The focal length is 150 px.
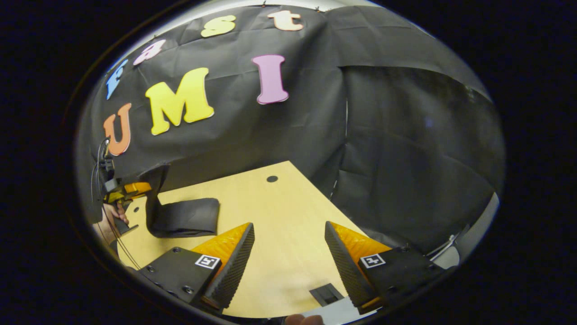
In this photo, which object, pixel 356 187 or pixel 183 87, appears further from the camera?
pixel 356 187

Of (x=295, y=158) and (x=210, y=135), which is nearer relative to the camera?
(x=210, y=135)

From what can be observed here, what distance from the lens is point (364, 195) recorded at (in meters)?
0.893

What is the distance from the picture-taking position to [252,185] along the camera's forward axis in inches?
24.92

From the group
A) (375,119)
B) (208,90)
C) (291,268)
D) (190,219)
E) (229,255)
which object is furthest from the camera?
(375,119)

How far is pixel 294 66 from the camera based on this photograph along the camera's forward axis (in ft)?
1.880

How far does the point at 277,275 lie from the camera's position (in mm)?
251

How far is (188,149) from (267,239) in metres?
0.581

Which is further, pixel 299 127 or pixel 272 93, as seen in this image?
pixel 299 127

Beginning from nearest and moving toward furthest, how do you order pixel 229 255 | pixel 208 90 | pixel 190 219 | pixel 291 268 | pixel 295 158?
pixel 229 255
pixel 291 268
pixel 190 219
pixel 208 90
pixel 295 158

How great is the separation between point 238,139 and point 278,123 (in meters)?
0.221

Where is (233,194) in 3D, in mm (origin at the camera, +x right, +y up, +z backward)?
(-242, -137, -581)

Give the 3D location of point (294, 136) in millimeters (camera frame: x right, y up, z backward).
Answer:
(28, 185, -779)

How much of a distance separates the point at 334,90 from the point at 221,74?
607 mm

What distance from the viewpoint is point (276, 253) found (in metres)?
0.317

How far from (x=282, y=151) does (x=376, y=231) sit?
3.192 feet

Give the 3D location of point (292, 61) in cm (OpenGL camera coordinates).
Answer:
(1.5, 60.9, -55.5)

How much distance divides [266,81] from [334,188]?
0.957m

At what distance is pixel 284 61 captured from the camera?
54.0cm

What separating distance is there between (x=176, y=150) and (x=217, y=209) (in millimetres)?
400

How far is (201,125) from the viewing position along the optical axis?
556 mm

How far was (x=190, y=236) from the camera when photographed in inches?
14.03

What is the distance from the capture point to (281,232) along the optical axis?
1.264ft
